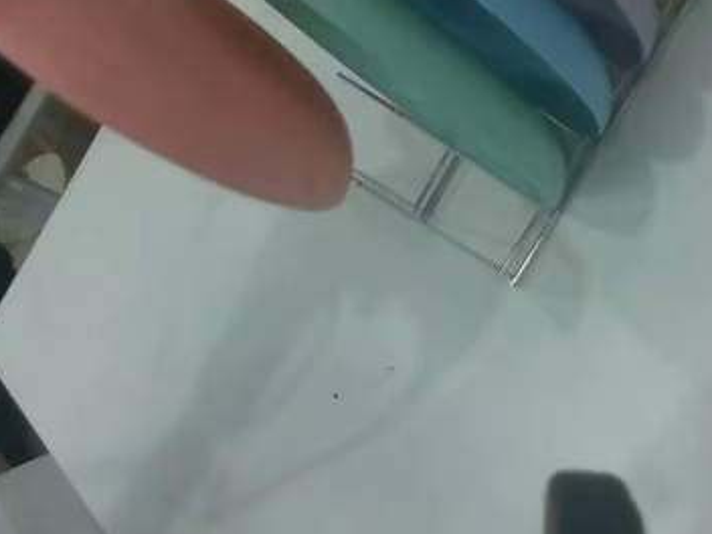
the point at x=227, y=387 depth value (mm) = 717
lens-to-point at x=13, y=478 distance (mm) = 1564
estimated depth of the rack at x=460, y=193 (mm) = 633
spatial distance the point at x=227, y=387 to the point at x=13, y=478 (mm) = 940
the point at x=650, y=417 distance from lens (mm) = 500
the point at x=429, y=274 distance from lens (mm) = 627
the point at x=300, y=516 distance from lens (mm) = 630
